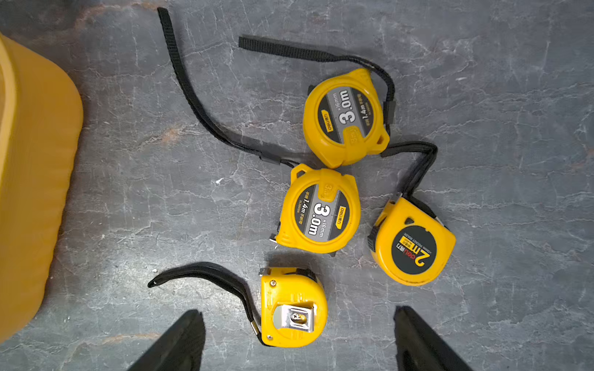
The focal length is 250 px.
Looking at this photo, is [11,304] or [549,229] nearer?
[11,304]

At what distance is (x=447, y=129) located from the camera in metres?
0.21

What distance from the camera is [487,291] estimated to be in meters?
0.22

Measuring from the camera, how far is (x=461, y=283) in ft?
0.72

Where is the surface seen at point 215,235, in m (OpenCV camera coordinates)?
(-0.072, 0.041, 0.216)

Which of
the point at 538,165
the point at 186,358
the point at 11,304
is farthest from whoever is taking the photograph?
the point at 538,165

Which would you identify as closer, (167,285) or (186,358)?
(186,358)

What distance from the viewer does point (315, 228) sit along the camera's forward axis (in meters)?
0.18

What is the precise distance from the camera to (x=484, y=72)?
209 millimetres

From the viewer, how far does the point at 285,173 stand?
0.700 feet

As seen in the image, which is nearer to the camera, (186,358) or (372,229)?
(186,358)

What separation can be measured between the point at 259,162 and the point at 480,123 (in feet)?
0.63

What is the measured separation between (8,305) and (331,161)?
25.3cm

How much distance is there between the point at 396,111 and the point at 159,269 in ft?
0.80

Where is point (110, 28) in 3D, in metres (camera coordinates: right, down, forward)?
(-0.156, -0.121, 0.206)

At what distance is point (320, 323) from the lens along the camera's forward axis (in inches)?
7.75

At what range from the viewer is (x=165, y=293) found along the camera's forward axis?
0.22 m

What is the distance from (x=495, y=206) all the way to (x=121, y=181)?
1.072ft

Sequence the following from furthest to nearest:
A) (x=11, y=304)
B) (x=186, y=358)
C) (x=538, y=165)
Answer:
(x=538, y=165) → (x=11, y=304) → (x=186, y=358)

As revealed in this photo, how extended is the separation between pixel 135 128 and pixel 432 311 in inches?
11.87

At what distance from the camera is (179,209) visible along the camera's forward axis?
214 mm

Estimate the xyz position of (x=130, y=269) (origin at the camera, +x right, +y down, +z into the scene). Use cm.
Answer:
(-14.8, 7.0, 21.7)

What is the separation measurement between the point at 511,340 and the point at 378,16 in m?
0.29
